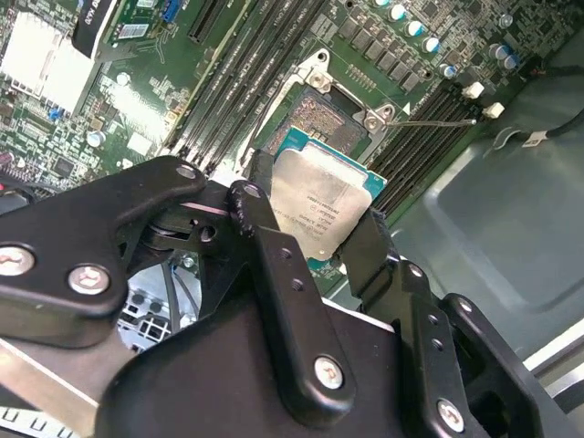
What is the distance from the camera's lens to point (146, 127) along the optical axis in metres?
0.241

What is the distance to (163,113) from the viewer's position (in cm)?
23.7

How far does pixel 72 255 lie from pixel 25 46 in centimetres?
21.2

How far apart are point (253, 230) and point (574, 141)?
191 millimetres

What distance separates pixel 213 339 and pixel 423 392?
0.137 feet

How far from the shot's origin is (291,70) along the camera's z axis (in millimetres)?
227

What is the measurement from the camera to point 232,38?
0.216 metres

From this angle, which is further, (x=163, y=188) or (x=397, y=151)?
(x=397, y=151)

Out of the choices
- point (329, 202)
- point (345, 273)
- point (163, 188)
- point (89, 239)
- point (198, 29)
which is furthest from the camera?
point (345, 273)

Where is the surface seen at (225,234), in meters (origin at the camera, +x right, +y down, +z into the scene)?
(-0.019, 0.005, 0.109)

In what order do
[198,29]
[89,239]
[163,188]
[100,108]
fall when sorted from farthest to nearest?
[100,108]
[198,29]
[163,188]
[89,239]

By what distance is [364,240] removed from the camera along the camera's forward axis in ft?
0.457

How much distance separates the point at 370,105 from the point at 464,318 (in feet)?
0.554

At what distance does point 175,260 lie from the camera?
28.9cm

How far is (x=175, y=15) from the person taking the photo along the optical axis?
0.693ft

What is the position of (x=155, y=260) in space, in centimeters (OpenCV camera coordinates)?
(-4.0, 1.3, 10.8)

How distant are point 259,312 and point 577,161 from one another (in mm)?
190

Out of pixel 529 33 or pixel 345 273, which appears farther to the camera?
pixel 345 273

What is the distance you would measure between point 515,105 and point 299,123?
14.4 centimetres

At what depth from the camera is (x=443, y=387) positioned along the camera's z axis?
74 mm

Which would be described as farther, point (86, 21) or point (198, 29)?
point (198, 29)

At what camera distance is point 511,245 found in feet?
0.605

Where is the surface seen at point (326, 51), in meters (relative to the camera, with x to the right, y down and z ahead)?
(0.022, -0.102, 0.222)
